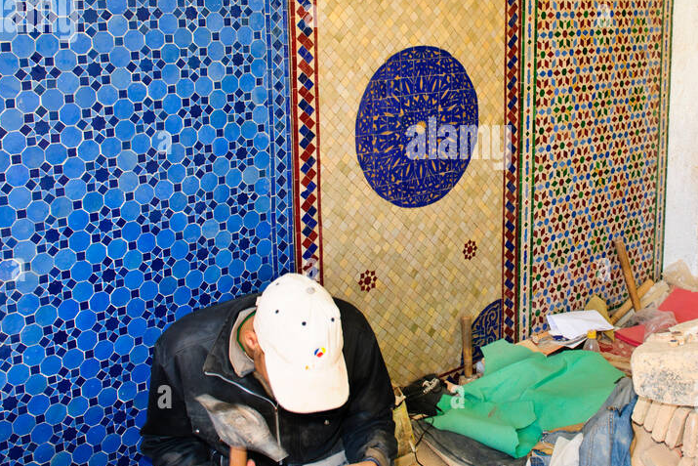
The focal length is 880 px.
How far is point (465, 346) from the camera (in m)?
3.94
